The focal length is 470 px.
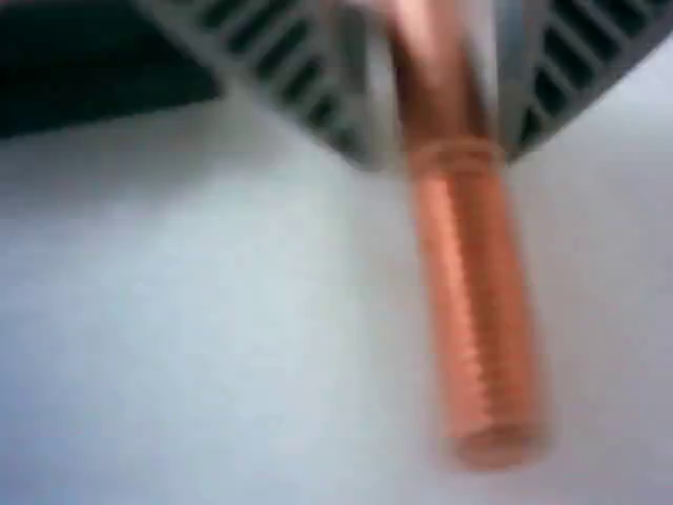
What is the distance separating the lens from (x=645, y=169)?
12.0cm

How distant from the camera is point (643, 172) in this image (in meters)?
0.120

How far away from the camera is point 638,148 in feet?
0.387
